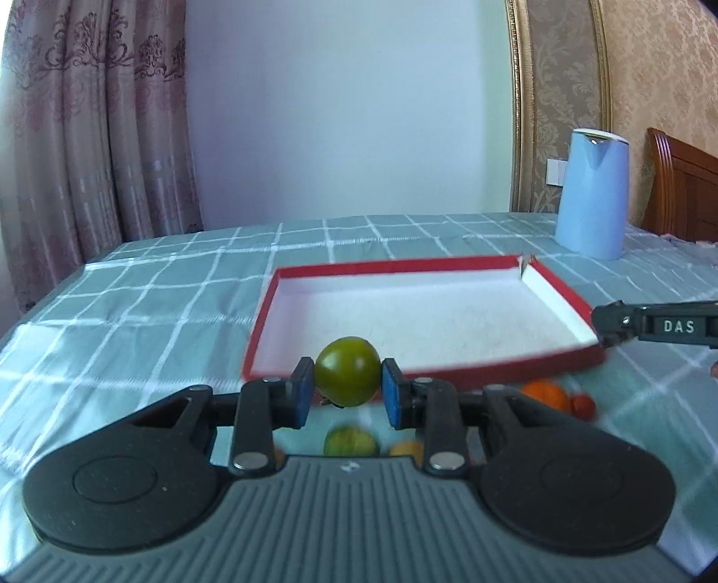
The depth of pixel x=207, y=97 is 110.0 centimeters.
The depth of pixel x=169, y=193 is 116.2 centimeters.
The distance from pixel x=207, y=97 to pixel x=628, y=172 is 138.4 centimeters.
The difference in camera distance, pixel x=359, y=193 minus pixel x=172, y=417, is 113.0 centimeters.
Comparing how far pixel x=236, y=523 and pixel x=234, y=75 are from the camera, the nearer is pixel x=236, y=523.
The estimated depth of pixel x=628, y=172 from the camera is 43.2 centimeters.
